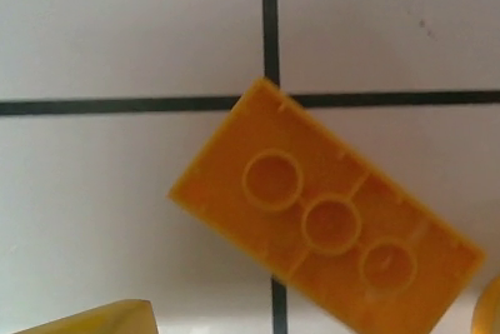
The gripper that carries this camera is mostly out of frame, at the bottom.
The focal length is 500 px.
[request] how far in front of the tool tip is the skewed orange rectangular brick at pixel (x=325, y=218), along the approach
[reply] Close to 0.8 in.
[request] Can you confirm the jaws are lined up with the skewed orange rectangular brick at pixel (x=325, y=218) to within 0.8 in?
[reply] yep
